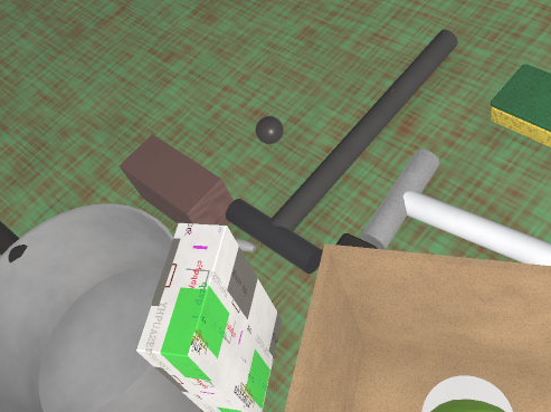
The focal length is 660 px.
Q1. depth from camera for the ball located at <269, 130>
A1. 723 mm

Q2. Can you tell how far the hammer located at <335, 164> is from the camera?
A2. 679 mm

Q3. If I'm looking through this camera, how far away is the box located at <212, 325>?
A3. 471 mm

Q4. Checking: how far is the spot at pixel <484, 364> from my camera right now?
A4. 552 mm

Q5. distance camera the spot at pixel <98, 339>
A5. 657 mm

